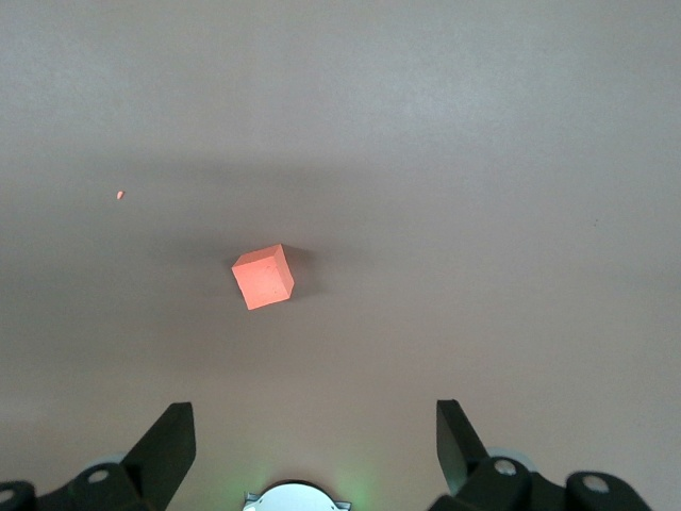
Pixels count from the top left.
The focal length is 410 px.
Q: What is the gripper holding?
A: Nothing
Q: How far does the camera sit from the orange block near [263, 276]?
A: Measured from the camera, the orange block near [263, 276] is 52.8cm away.
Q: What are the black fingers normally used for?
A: They are normally used for gripping and picking up objects.
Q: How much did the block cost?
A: I can't tell the block's price from the photo.
